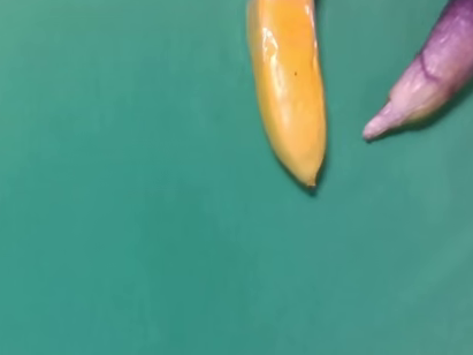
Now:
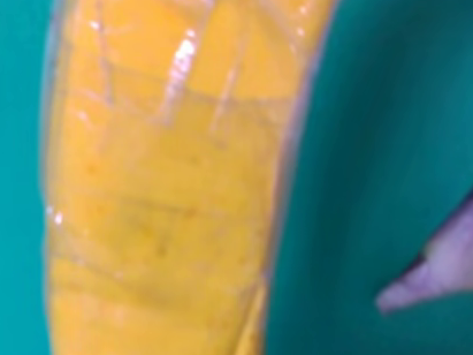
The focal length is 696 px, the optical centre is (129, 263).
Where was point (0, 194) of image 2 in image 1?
[152, 55]
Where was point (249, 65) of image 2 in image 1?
out of view
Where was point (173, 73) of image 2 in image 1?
out of view
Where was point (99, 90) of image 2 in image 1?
out of view
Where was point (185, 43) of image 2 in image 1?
out of view
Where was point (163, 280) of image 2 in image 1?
out of view
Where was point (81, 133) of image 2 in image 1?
out of view
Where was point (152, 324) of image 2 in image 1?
out of view
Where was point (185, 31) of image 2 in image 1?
out of view
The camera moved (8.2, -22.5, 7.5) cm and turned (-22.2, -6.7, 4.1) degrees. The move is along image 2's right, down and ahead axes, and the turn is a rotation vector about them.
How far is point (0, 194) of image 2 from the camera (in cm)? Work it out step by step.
Same point in image 1: (152, 55)
Lens distortion: small
Without the rotation = (152, 55) rotated by (22.2, 6.7, -4.1) degrees = (220, -307)
Disparity in y = -307 − 194 = -501 px
Pixels from centre = -307 − 263 = -570 px
Depth = (focal length × move down − pixels from centre × move ahead) / disparity = (696 × (-22.5) − (-570) × 7.5) / (-501) = (-15660 − (-4275)) / (-501) = -11385 / (-501) = 22.7 cm
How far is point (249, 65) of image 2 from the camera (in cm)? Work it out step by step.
Same point in image 1: out of view, so can't triangulate
Depth ≈ 9.7 cm
